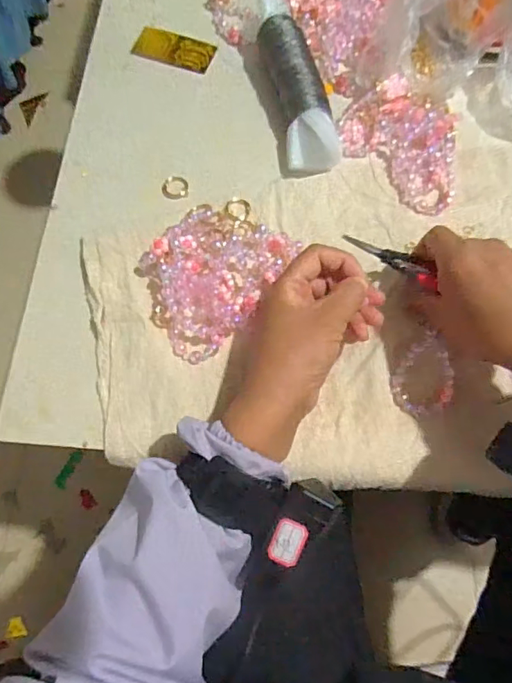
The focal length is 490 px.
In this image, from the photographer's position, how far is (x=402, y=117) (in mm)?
445

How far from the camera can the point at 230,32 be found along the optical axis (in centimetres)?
49.5

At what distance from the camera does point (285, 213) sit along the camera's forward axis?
1.416ft

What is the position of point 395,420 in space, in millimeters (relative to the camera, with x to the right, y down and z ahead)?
(106, 60, 371)

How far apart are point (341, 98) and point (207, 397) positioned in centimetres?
31.6

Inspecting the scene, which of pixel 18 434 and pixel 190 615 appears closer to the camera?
pixel 190 615

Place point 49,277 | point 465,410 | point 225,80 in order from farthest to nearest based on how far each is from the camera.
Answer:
point 225,80, point 49,277, point 465,410

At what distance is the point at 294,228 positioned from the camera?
426 millimetres

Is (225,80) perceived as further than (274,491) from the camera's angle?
Yes

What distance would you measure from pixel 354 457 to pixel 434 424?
2.55 inches

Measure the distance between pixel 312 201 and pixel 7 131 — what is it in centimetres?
98.0

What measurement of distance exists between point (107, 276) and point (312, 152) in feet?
0.69

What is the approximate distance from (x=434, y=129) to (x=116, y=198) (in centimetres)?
28.8

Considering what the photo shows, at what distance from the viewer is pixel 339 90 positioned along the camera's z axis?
1.568 feet

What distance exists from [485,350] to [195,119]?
1.121 ft

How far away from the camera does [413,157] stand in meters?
0.44

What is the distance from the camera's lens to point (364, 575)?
0.82m

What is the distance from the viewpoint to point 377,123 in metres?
0.45

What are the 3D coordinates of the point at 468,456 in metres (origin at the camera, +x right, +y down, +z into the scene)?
(0.153, 0.083, 0.353)

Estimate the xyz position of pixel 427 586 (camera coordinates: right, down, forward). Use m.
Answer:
(0.279, 0.400, 0.796)

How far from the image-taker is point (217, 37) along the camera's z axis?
19.84 inches

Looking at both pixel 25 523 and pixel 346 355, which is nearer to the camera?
pixel 346 355

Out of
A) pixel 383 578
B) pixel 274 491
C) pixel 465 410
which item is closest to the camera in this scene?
pixel 274 491
